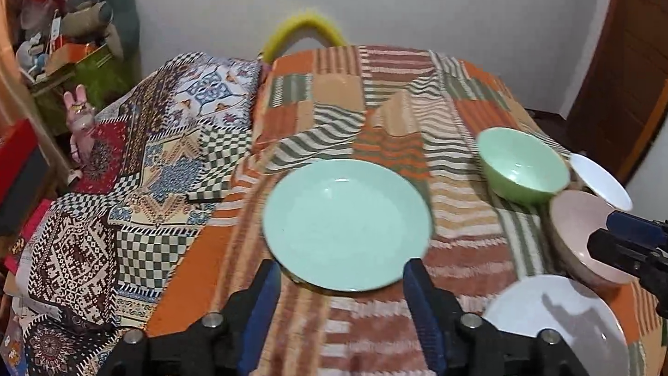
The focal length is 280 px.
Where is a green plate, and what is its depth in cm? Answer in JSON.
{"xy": [347, 224], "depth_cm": 31.7}
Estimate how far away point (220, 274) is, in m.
0.275
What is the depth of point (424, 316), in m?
0.085
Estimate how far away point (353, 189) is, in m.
0.354
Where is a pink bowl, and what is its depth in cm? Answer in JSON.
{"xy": [583, 238], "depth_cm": 27.7}
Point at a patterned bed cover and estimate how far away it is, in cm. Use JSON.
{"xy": [112, 190], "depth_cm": 48.3}
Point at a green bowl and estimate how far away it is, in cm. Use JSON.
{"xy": [522, 164], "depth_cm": 36.9}
